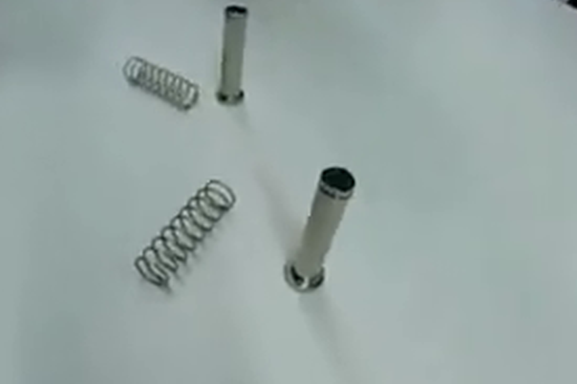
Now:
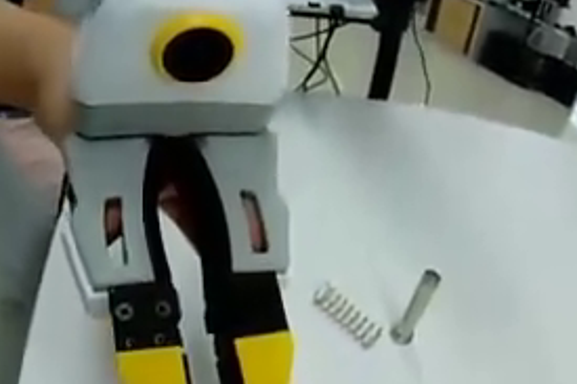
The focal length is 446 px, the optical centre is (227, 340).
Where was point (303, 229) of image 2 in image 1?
[137, 28]
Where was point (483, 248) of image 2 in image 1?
[354, 28]
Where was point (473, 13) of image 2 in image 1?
out of view
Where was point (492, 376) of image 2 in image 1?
[358, 128]
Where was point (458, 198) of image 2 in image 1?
out of view
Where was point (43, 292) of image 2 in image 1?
out of view
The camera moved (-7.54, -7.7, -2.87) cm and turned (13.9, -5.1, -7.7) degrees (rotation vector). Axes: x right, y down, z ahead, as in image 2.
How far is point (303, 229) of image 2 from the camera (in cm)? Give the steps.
In image 1: (137, 28)
Lens distortion: too large to triangulate
Estimated depth ~ 35.0 cm
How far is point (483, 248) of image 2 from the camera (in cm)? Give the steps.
In image 1: (354, 28)
Lens distortion: too large to triangulate
Estimated depth ~ 35.4 cm
